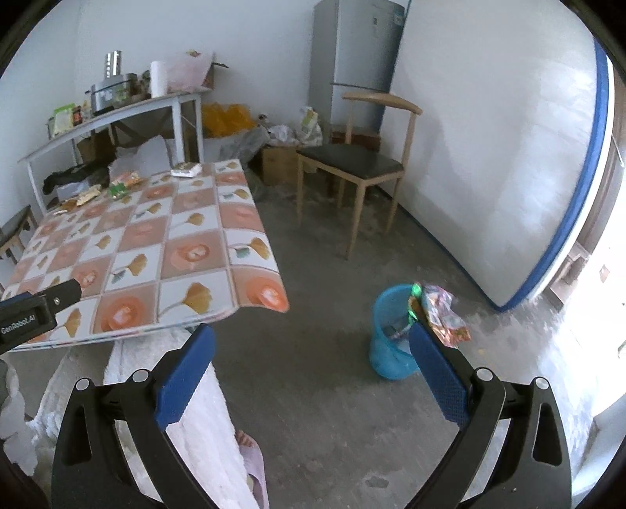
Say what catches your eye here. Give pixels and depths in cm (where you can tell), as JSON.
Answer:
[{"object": "wrappers", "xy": [125, 180], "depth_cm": 52.6}, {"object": "blue bin", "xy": [391, 333], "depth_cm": 57.5}, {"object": "leaning mattress", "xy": [508, 156]}, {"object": "fridge", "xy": [352, 66], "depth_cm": 135.1}]

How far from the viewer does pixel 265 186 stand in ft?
5.368

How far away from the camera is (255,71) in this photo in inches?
66.28

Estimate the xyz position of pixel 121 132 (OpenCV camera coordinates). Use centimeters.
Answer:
(-169.1, -113.9, 143.5)

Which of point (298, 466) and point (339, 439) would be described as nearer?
point (298, 466)

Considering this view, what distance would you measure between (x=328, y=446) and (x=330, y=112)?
6.409 feet

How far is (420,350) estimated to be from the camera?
10.2cm

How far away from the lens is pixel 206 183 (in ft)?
1.758

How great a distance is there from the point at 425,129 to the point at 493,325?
3.760 feet

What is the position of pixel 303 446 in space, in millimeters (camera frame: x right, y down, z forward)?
(-18, 495, 498)

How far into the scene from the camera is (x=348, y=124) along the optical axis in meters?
1.126

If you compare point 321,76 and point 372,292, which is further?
point 321,76

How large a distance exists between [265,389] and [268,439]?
154 millimetres

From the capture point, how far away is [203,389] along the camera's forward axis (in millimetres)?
273

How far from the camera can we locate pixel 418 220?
137.6 cm

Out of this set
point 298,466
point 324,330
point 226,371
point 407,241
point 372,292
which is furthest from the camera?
point 407,241

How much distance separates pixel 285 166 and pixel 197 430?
5.381 feet

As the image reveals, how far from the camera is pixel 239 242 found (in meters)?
0.356
